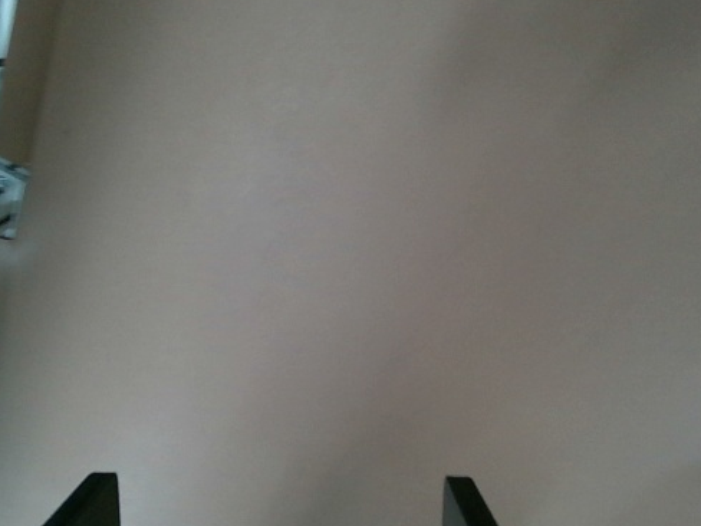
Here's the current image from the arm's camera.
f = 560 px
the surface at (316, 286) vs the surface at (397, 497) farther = surface at (397, 497)
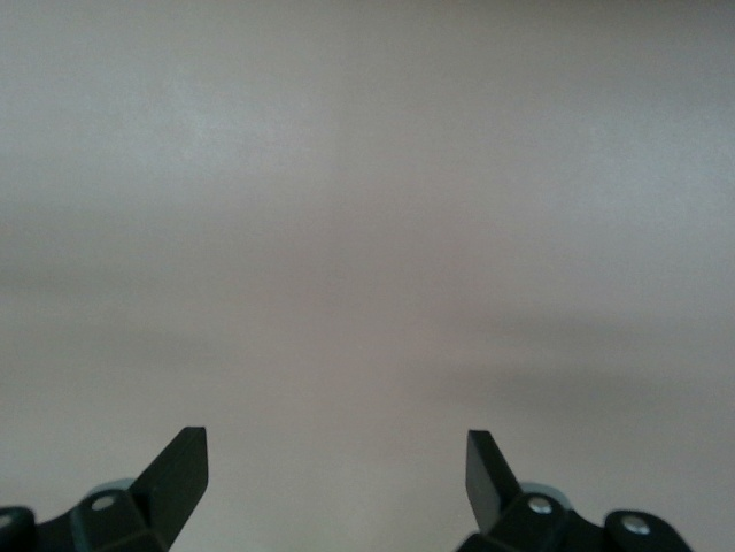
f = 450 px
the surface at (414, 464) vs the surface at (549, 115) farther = surface at (414, 464)
